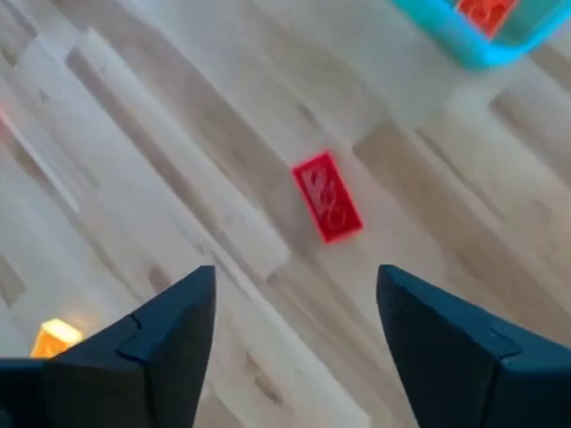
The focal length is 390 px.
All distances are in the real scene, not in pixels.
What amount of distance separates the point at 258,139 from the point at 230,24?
0.101 metres

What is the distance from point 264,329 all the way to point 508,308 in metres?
0.186

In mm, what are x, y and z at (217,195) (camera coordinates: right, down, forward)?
(-59, -16, 329)

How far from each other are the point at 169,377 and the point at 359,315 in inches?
10.24

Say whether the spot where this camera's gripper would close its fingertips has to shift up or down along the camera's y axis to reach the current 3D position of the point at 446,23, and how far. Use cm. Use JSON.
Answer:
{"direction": "up", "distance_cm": 14.1}

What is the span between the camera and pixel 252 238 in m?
0.324

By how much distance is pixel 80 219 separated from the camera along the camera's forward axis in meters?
0.355

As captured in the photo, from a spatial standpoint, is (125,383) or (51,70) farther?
(51,70)

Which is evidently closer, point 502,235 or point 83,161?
point 502,235

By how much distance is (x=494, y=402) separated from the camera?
0.062 m

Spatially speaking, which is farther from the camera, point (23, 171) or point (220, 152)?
point (23, 171)

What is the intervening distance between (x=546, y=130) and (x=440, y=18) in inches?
4.42

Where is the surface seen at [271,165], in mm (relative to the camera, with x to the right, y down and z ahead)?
(-12, -40, 320)

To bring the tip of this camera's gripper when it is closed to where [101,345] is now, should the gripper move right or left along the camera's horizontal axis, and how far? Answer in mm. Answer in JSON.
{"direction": "left", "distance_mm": 34}

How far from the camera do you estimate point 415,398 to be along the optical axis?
0.087 metres

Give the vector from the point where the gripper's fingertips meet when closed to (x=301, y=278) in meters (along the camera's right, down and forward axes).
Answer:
(0.008, 0.034, 0.208)

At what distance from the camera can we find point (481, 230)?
0.292 metres

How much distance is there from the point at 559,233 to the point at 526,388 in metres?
0.278

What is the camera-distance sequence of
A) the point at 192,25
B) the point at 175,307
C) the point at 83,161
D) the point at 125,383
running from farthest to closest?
the point at 83,161
the point at 192,25
the point at 175,307
the point at 125,383

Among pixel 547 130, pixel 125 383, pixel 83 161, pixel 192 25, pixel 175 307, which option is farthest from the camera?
pixel 83 161

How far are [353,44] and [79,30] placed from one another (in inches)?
10.01

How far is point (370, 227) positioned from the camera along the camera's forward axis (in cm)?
30.7

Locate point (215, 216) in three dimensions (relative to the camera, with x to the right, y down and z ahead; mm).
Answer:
(-60, 3, 330)

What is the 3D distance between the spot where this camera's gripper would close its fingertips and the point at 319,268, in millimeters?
208

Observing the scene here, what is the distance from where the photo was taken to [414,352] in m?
0.086

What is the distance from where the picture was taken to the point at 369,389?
12.19 inches

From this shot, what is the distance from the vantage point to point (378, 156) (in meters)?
0.304
